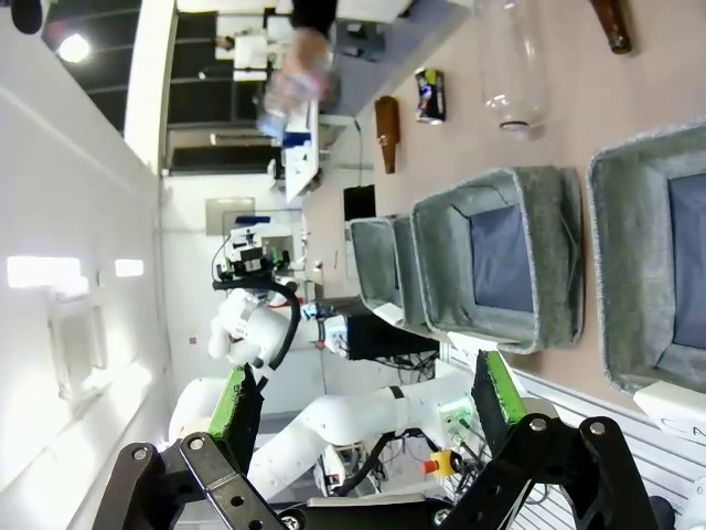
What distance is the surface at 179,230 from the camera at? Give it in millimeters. 5016 millimeters.
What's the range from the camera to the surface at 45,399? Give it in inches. It's roughly 87.7 inches from the lens.
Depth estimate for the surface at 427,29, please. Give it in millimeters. It's about 2102 millimeters away.
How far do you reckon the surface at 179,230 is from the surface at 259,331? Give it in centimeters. ~459.7 centimeters
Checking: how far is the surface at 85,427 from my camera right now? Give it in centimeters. Looks like 265.8 centimeters.
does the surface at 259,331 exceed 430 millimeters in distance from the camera yes
